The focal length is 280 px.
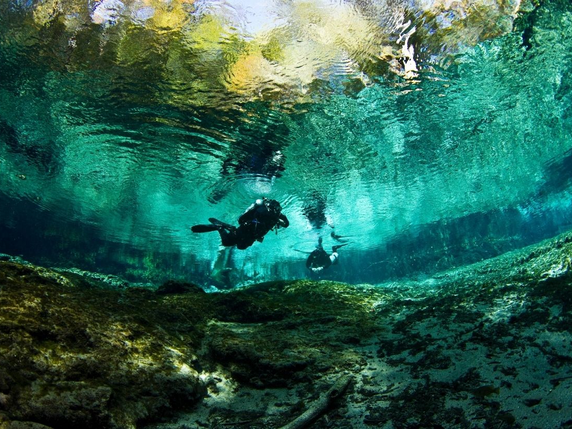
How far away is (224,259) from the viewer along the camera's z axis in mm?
35436

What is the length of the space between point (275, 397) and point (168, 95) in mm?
9807

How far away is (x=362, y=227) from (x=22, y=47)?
25.0 meters

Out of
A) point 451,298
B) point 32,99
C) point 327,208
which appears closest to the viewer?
point 451,298

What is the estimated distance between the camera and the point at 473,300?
15.1 feet

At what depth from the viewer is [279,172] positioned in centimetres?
1525

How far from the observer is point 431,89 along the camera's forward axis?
1048cm

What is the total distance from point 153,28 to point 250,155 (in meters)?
6.63

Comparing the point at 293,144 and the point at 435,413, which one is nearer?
the point at 435,413

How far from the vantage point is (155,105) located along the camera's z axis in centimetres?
1014

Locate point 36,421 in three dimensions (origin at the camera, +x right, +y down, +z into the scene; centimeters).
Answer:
(-162, 134, 183)

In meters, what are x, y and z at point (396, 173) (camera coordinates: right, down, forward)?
(6.60, -2.48, 17.01)

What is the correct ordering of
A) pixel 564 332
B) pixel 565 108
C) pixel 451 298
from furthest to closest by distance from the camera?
1. pixel 565 108
2. pixel 451 298
3. pixel 564 332

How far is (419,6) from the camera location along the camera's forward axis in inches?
284

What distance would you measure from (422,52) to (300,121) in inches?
178

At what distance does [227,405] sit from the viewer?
2729 millimetres

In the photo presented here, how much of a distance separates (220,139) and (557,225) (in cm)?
5694

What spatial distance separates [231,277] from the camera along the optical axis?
2782 centimetres

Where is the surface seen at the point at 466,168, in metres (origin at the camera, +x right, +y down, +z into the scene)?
(11.43, -2.92, 18.05)

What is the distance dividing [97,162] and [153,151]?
3.81 meters

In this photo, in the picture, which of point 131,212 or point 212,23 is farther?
point 131,212

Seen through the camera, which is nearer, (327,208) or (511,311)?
(511,311)

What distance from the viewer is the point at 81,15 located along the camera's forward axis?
6.99 meters
